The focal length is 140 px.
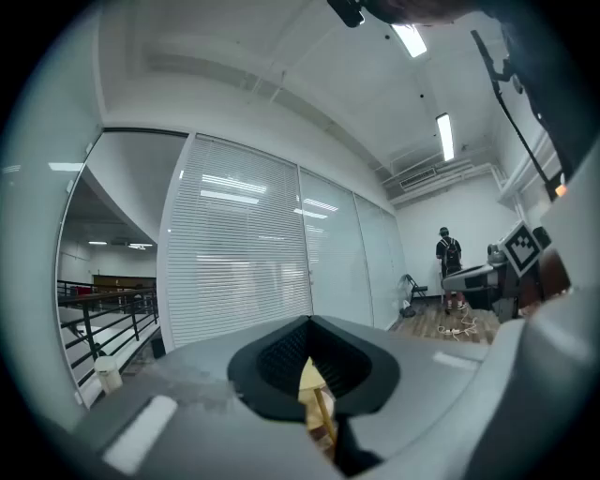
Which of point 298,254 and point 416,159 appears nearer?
point 298,254

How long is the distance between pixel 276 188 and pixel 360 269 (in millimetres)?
1666

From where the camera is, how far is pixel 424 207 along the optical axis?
3254mm

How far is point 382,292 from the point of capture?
2.472m

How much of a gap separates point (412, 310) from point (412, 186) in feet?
10.925

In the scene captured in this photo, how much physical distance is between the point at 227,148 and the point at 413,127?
3.075 m

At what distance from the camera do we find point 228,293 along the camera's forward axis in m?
0.907

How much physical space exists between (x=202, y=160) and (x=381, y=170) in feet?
12.338

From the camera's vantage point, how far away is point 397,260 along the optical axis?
3454 mm

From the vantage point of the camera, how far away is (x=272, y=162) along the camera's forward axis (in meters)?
1.407

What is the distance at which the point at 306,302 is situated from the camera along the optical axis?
1310 mm

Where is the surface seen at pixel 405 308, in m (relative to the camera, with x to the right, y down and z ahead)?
(2.707, 1.807, 3.006)

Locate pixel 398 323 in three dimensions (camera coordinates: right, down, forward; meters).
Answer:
(2.202, 1.911, 2.570)

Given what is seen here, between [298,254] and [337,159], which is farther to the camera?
[337,159]

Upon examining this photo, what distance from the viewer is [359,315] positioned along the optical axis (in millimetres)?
1842

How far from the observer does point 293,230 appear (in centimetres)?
140.3

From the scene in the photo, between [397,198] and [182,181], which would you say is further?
[397,198]

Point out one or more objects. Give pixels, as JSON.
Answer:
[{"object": "person", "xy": [449, 262]}, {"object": "table", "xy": [315, 377]}]
